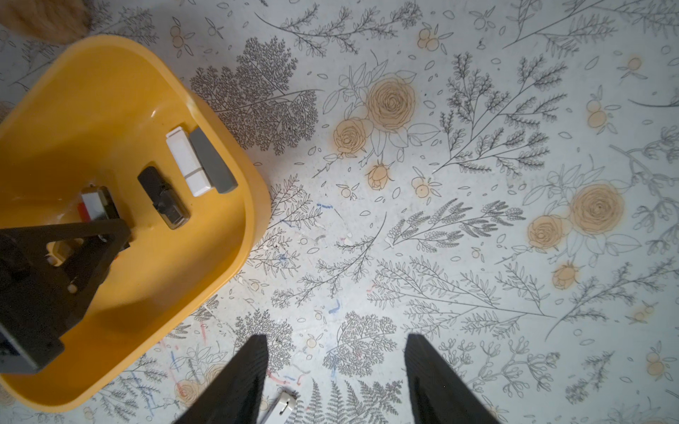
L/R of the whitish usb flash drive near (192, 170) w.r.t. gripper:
left
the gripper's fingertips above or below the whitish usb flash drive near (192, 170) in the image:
below
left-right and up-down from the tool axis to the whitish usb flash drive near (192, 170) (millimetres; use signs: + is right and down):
[-124, -27]
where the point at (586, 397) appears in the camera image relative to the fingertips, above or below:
below
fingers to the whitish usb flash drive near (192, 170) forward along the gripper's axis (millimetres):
132
